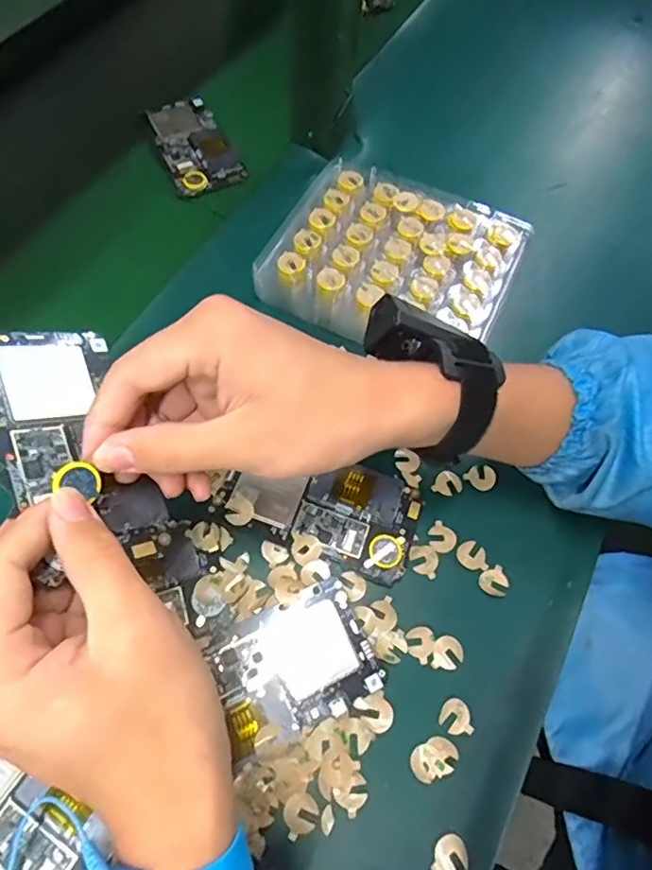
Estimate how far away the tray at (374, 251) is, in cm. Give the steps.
Endpoints: (285, 219), (500, 308)
Physical span ≈ 17.7 cm
Span in pixels = √((500 - 285)² + (308 - 219)²) = 233 px
Focal length ≈ 550 px
Distance from the camera = focal length · physical span / span in pixels = 550 · 17.7 / 233 = 41.8 cm
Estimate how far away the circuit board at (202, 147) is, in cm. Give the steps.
Endpoints: (169, 104), (215, 190)
Physical span ≈ 9.0 cm
Span in pixels = √((215 - 169)² + (190 - 104)²) = 98 px
Distance from the camera = focal length · physical span / span in pixels = 550 · 9.0 / 98 = 50.5 cm
